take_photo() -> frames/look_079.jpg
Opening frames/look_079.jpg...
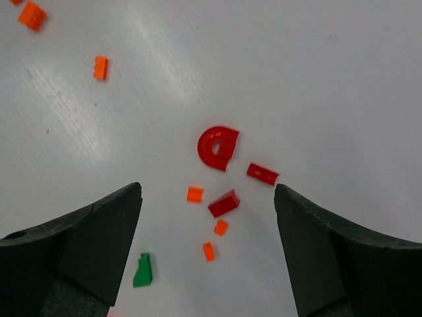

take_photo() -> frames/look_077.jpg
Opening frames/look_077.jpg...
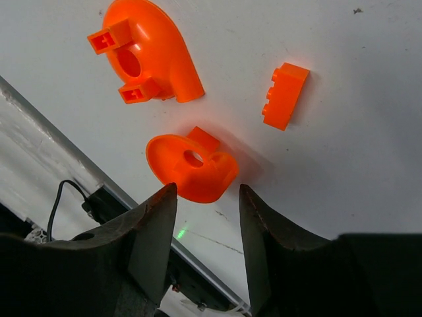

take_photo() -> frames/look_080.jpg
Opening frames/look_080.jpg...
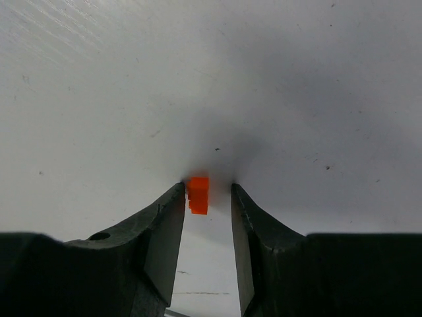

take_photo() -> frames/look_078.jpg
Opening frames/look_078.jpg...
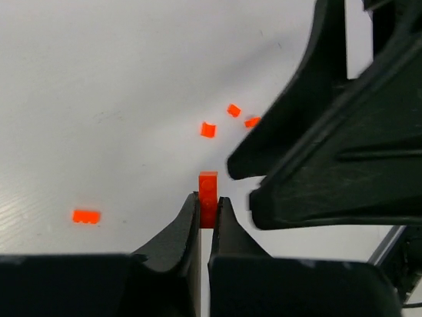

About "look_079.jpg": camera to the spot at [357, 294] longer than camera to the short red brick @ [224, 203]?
no
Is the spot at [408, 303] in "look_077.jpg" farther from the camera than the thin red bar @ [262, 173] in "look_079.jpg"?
no
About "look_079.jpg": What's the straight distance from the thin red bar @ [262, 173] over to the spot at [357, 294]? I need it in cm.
22.9 cm
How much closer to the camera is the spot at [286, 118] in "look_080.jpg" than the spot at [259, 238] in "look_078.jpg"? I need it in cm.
27.4 cm
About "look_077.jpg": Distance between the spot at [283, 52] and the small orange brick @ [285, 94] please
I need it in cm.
1.5 cm
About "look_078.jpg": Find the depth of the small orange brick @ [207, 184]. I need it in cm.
13.1 cm
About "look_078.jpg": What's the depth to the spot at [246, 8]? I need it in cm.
44.7 cm
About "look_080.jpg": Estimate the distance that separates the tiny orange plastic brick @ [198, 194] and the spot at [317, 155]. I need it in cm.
6.8 cm
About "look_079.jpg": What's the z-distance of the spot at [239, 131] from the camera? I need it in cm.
28.5 cm
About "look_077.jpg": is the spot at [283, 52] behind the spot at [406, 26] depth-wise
yes
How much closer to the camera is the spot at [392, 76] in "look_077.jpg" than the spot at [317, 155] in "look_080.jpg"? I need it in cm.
4.9 cm
